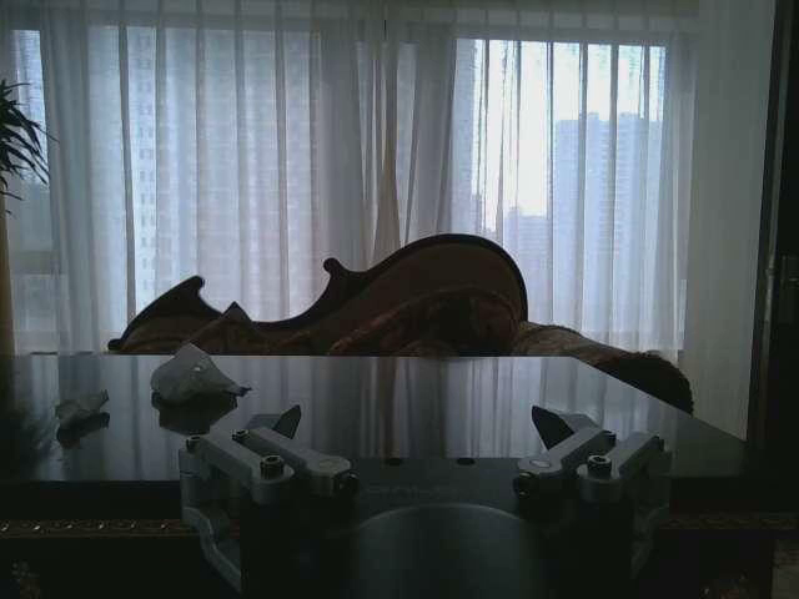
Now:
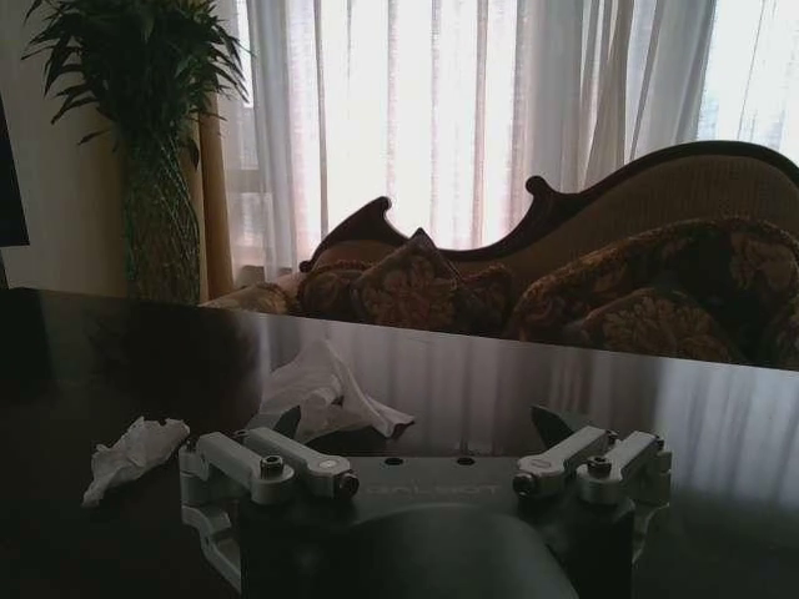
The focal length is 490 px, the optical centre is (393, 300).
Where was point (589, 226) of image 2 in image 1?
[375, 297]
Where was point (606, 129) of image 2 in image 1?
[385, 222]
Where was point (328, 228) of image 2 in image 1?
[137, 308]
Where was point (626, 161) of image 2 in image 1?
[401, 247]
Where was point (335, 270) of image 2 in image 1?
[151, 343]
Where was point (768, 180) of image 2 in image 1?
[490, 261]
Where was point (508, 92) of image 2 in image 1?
[306, 190]
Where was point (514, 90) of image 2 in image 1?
[311, 188]
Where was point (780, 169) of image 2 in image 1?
[498, 253]
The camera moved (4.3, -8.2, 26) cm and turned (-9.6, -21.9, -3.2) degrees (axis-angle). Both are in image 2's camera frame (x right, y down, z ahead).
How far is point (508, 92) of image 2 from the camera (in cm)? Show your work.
Same point in image 1: (306, 190)
Lens distortion: small
Corrected for the turn = (306, 190) rotated by (9.6, 21.9, 3.2) degrees = (506, 98)
Shift in y = 98 - 92 = 6 px, too small to triangulate
Depth ≈ 213.3 cm
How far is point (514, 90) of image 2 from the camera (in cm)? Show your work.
Same point in image 1: (311, 188)
Lens distortion: small
Corrected for the turn = (311, 188) rotated by (9.6, 21.9, 3.2) degrees = (511, 95)
Shift in y = 95 - 90 = 5 px, too small to triangulate
Depth ≈ 211.9 cm
